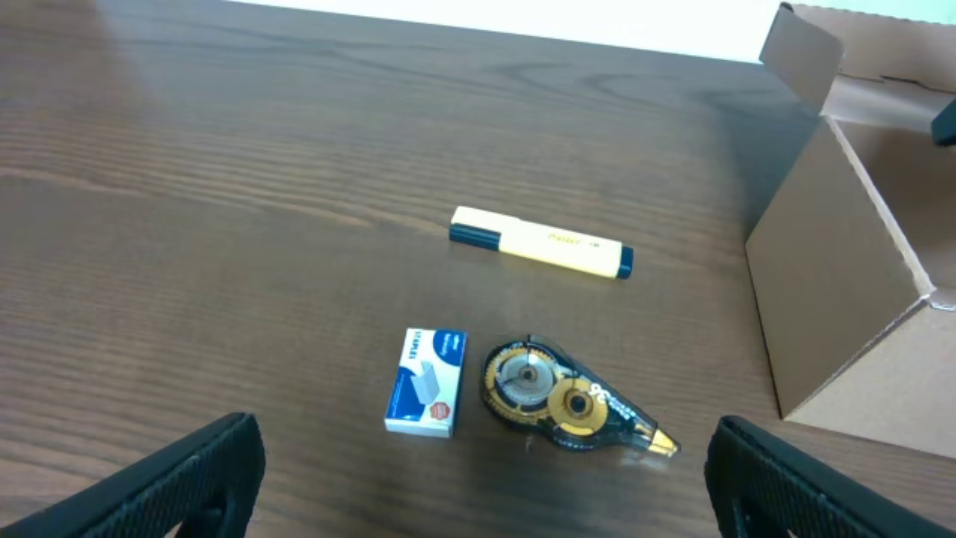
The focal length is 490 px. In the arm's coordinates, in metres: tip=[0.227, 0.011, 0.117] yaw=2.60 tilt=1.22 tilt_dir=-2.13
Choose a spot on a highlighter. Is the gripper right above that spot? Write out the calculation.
Highlighter: at (489, 230)
Where the gripper would land: below the image
Offset right in the image ≈ 0.013 m
Offset up in the image ≈ 0.189 m
Image right, in the arm's axes = (cos(yaw), sin(yaw)) = (cos(2.60), sin(2.60)) = (-0.857, 0.516)
Image up, in the arm's axes = (-sin(yaw), cos(yaw)) = (-0.516, -0.857)
Move = offset right × image right + offset up × image up = 0.013 × (-0.857, 0.516) + 0.189 × (-0.516, -0.857) = (-0.109, -0.155) m
Goal = tip + move = (0.227, 0.011) + (-0.109, -0.155) = (0.118, -0.144) m
Distance to move = √((-0.109)² + (-0.155)²) = 0.189 m
Lined up (within 0.02 m)? 0.189 ≥ 0.02, so no
